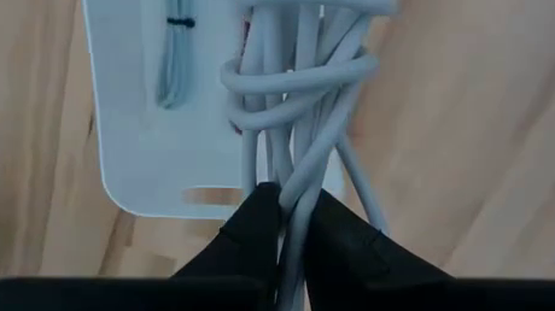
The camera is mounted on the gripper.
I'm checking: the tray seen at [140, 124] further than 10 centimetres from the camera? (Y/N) Y
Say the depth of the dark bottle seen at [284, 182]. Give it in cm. No dark bottle in view, so I can't say.
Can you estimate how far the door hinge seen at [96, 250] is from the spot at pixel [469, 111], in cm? I can't tell, because I don't see any door hinge.
